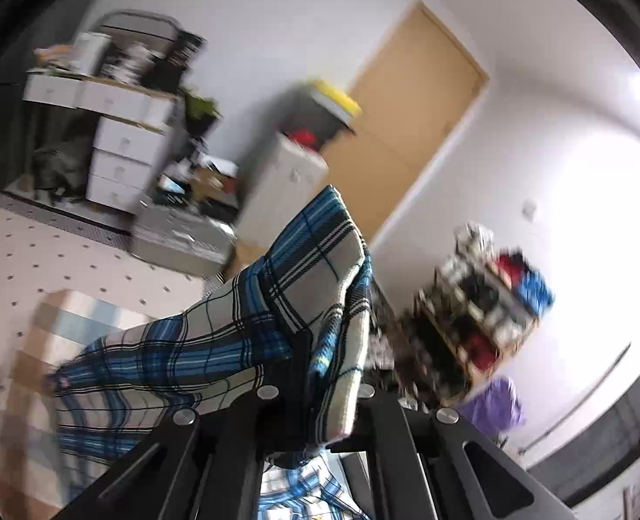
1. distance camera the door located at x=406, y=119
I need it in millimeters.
Approximately 1642 millimeters.
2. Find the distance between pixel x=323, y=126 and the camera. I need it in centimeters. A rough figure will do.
Approximately 124 centimeters.
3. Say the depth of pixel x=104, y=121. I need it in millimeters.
Approximately 812 millimeters.
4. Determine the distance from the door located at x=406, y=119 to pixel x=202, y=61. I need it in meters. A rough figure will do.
Approximately 1.36 meters.
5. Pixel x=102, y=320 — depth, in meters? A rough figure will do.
Approximately 0.36 meters.
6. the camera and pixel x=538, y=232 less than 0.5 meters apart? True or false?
False.
